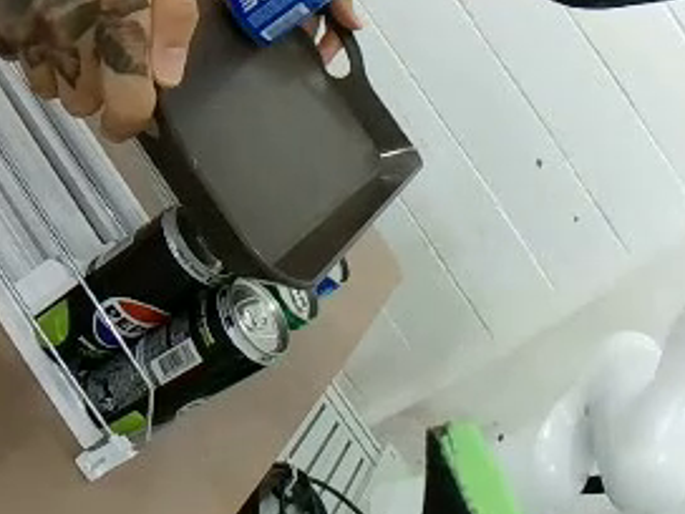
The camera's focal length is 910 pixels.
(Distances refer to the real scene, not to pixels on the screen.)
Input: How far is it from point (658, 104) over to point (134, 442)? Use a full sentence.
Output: A straight line from point (658, 104) to point (134, 442) would be 1.69 m long.
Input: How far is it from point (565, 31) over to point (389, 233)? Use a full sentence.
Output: A straight line from point (565, 31) to point (389, 233) would be 0.64 m long.
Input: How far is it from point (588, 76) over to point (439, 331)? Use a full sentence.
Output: A straight line from point (588, 76) to point (439, 331) would be 0.71 m long.
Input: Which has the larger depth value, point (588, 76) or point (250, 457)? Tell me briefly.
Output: For point (588, 76) versus point (250, 457), the deeper object is point (588, 76).
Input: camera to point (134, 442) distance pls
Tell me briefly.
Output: Point (134, 442) appears at a camera distance of 0.57 m.
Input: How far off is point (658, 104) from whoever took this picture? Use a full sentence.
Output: From where the picture was taken, point (658, 104) is about 1.96 m away.
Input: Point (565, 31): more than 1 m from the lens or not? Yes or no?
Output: yes
